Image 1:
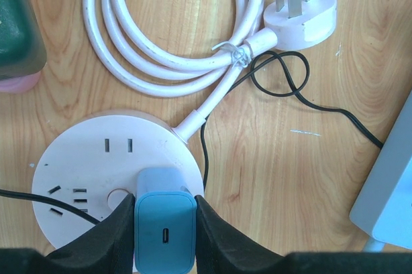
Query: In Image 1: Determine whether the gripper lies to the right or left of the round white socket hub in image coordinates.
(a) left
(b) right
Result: b
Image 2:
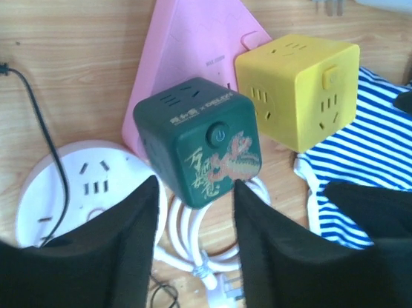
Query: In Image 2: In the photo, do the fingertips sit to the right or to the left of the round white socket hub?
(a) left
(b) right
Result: b
